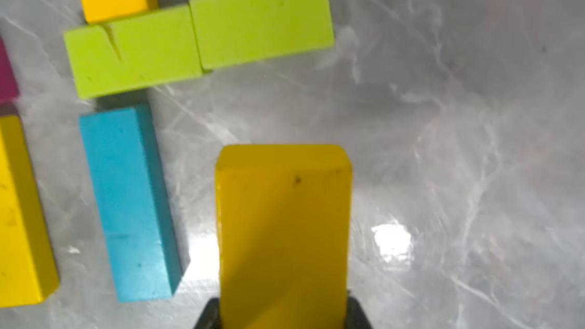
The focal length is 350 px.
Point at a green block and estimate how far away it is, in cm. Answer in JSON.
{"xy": [266, 20], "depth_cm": 15.1}
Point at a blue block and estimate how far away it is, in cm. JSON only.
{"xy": [118, 134], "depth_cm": 16.2}
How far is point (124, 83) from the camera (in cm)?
15.9
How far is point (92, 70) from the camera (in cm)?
15.9
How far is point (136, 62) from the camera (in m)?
0.157
